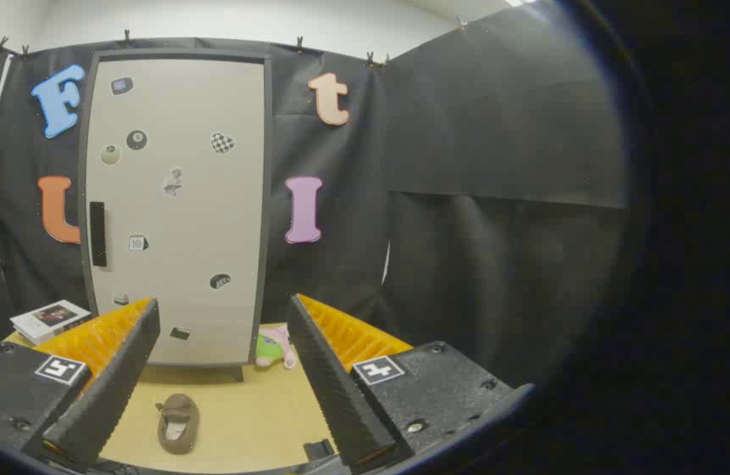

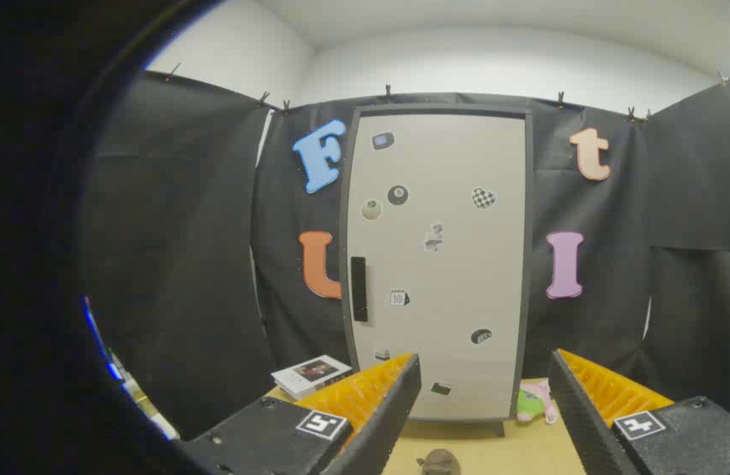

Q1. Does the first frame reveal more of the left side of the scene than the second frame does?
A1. no

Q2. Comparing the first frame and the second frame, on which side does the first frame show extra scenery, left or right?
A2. right

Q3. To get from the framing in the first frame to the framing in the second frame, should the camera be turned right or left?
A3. left

